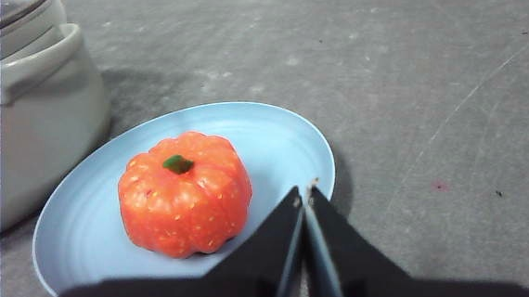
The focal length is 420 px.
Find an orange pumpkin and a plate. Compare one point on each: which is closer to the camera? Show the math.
Orange pumpkin: at (184, 191), depth ≈ 23.6 cm
Plate: at (83, 247), depth ≈ 27.7 cm
Depths: 23.6 < 27.7
Closer: orange pumpkin
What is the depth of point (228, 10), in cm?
64.2
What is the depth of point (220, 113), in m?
0.366
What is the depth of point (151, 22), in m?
0.646
